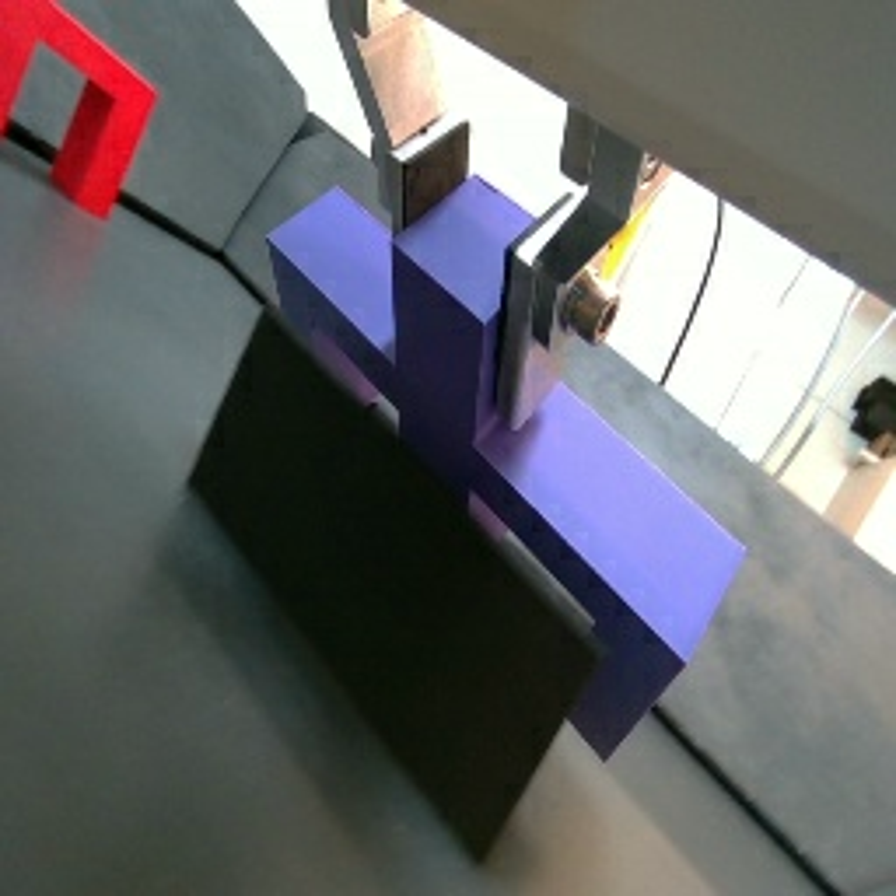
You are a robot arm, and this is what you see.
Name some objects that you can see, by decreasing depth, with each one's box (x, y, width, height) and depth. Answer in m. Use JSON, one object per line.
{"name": "red arch block", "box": [0, 0, 158, 217], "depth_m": 0.312}
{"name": "black rectangular panel", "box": [192, 315, 406, 539], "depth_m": 0.133}

